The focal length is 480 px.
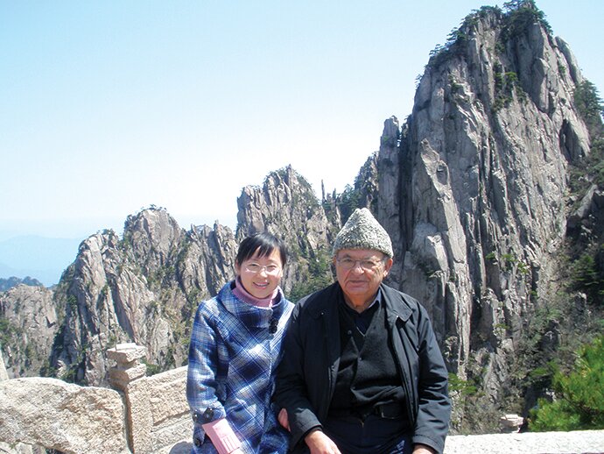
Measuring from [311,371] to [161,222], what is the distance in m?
62.8

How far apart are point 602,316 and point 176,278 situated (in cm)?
4696

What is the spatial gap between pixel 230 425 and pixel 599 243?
37.5 meters

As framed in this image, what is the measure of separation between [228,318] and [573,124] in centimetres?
4448

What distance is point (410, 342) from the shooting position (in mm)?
3102

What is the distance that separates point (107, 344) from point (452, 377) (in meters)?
35.6

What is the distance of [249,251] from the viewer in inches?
128

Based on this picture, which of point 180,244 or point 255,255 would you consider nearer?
point 255,255

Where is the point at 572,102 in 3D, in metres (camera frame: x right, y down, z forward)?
(24.02, -11.06, 42.44)

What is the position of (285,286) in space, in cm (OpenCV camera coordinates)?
(-206, 751, 6084)

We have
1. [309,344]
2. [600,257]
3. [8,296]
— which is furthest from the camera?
[8,296]

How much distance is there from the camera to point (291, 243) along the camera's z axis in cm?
6425

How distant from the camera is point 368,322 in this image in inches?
124

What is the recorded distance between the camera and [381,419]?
9.86 ft

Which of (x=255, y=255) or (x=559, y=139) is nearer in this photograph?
(x=255, y=255)

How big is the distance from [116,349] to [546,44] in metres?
44.0

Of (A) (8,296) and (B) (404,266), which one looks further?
(A) (8,296)

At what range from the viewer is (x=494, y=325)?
33.4 meters

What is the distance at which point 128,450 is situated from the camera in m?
4.72

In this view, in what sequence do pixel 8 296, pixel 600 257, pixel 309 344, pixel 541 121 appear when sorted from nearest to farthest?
1. pixel 309 344
2. pixel 600 257
3. pixel 541 121
4. pixel 8 296

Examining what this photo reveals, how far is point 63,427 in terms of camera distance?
428 cm

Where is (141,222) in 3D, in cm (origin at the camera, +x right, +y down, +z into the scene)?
(-2076, -62, 6184)

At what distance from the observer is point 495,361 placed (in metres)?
31.8
